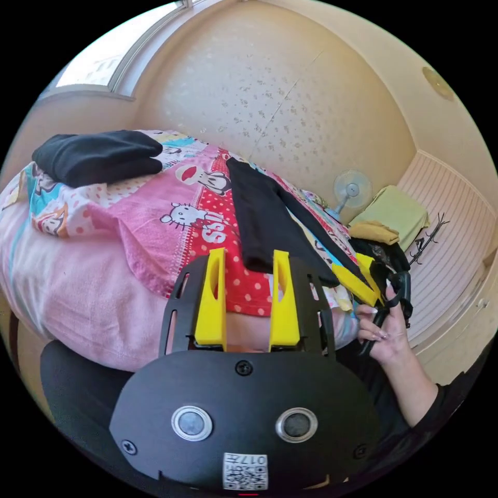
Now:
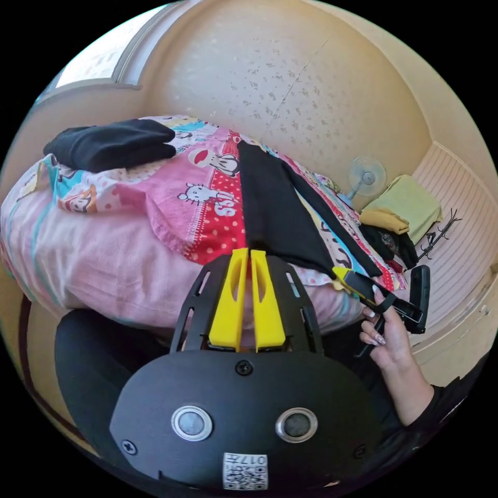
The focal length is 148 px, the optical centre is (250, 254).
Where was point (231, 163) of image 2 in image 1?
[220, 180]
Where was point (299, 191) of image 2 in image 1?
[289, 208]
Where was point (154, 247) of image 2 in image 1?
[130, 285]
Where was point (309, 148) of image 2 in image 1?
[296, 165]
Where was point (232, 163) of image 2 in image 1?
[221, 180]
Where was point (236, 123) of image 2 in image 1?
[225, 141]
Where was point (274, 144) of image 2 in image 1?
[261, 162]
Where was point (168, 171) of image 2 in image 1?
[152, 189]
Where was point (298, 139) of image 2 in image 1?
[286, 157]
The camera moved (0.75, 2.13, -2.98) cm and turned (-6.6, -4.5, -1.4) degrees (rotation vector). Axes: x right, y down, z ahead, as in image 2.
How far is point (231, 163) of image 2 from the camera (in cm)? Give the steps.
Same point in image 1: (220, 180)
Lens distortion: too large to triangulate
Estimated depth ≈ 47.9 cm
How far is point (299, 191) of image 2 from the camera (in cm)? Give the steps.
Same point in image 1: (289, 208)
Lens distortion: too large to triangulate
Estimated depth ≈ 68.2 cm
